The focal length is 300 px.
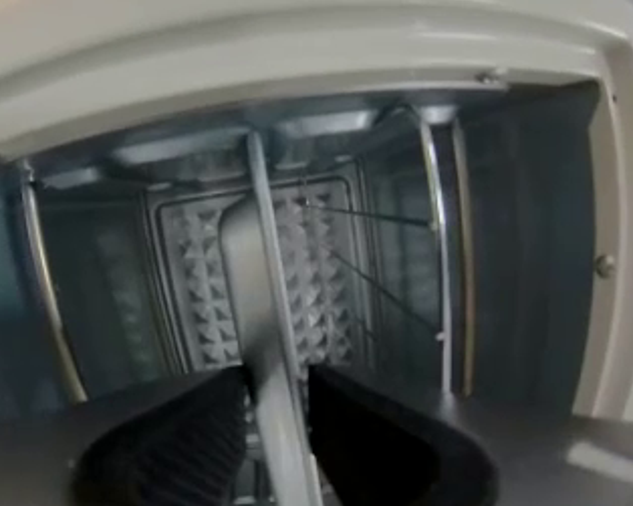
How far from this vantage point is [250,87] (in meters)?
0.054

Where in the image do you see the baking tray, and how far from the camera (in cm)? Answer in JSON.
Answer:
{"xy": [267, 297], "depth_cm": 9.8}

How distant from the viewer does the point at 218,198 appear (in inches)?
11.03

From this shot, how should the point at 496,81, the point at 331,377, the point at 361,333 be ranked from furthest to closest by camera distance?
the point at 361,333 → the point at 331,377 → the point at 496,81

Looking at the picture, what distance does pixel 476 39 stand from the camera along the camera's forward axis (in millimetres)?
54

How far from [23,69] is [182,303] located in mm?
277

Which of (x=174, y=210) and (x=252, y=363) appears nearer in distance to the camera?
(x=252, y=363)

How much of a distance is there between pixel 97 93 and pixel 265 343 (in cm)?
8.6

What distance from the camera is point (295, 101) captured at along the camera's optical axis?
67 mm

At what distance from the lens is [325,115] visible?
97mm

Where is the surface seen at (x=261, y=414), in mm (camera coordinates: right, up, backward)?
(-19, -59, -103)

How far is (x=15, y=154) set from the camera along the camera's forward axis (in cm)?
5.1

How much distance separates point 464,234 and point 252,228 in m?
0.097

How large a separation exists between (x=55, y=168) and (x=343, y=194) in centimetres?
24.8

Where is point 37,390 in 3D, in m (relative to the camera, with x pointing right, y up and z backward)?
(-0.109, -0.059, -0.088)

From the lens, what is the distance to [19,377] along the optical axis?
0.079 meters

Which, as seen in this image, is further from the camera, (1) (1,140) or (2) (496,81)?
(2) (496,81)

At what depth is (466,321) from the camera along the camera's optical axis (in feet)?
0.473
